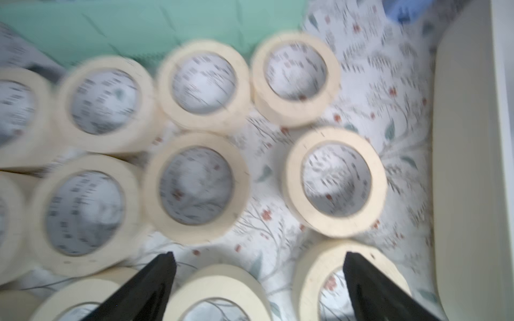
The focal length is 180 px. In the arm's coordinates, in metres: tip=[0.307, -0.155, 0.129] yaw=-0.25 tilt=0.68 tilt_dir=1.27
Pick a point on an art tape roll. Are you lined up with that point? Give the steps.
Art tape roll: pixel (204, 74)
Going straight down, the gripper lands at: (251, 227)
Offset right in the image ≈ -0.069 m
Offset up in the image ≈ 0.199 m
Image right, in the arm's axes = (cos(yaw), sin(yaw)) = (cos(-0.25), sin(-0.25)) = (0.969, -0.247)
Image up, in the arm's axes = (-sin(yaw), cos(yaw)) = (0.247, 0.969)
Move = offset right · image right + offset up · image up = -0.069 · (0.969, -0.247) + 0.199 · (0.247, 0.969) = (-0.018, 0.210) m
Target = tip + move = (0.307, -0.155) + (-0.018, 0.210) = (0.289, 0.055) m
Length of the move = √((-0.018)² + 0.210²) = 0.211 m
Lined up (within 0.02 m)? 0.211 ≥ 0.02, so no
